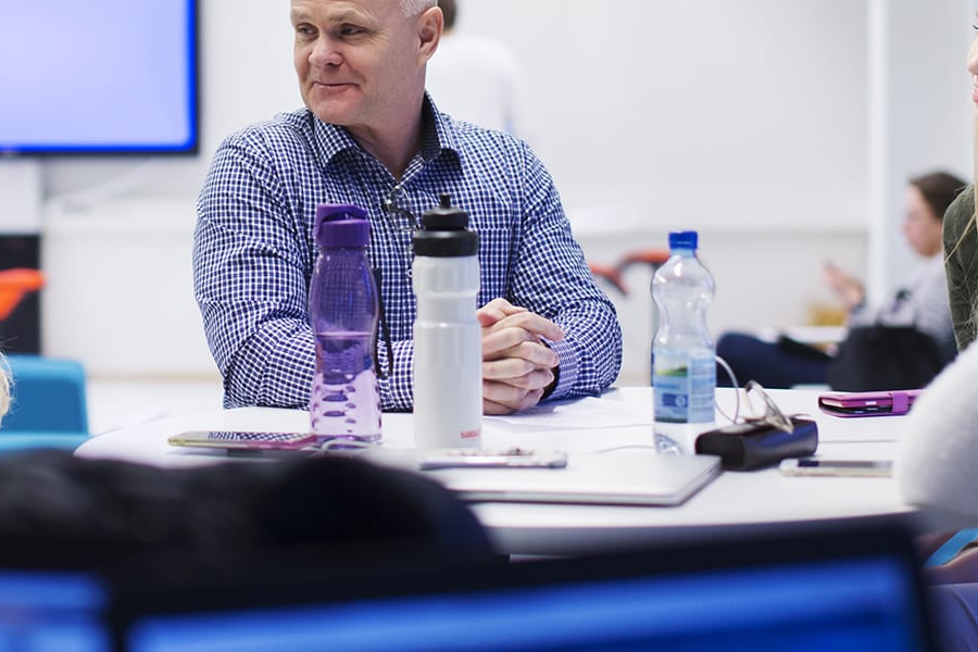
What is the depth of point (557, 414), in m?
2.080
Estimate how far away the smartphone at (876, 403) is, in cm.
206.1
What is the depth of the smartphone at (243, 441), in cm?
181.8
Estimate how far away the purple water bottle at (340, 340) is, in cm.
188.7
